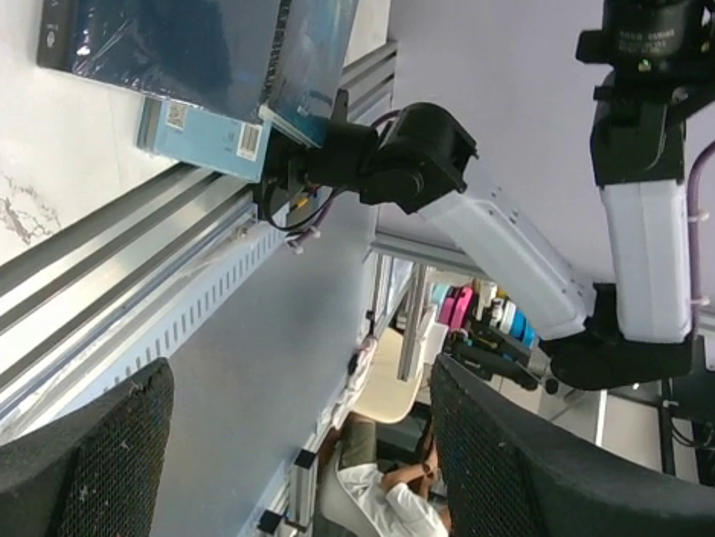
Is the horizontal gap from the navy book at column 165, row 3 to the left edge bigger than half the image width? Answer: No.
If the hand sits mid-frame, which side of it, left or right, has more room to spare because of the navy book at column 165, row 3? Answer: Right.
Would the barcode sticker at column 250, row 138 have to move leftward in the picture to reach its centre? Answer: No.
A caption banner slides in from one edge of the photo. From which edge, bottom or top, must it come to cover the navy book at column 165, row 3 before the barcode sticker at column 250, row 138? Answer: Top.
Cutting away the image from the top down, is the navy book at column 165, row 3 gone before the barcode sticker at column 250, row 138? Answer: Yes.
